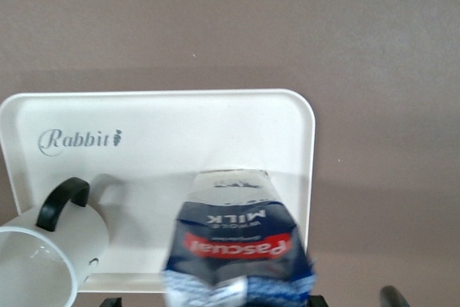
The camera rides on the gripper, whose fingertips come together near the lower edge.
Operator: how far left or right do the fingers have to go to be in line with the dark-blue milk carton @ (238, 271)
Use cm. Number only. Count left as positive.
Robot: -1.2
